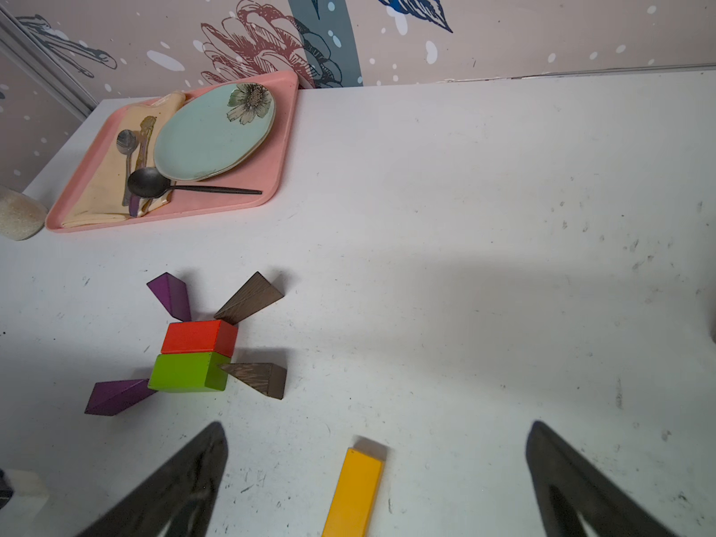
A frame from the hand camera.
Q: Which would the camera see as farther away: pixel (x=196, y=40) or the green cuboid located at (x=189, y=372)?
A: pixel (x=196, y=40)
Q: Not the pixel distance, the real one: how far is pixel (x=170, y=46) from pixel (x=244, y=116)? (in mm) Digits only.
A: 205
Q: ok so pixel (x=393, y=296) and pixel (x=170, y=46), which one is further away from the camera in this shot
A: pixel (x=170, y=46)
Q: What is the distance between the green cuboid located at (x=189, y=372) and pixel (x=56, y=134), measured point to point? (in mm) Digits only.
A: 704
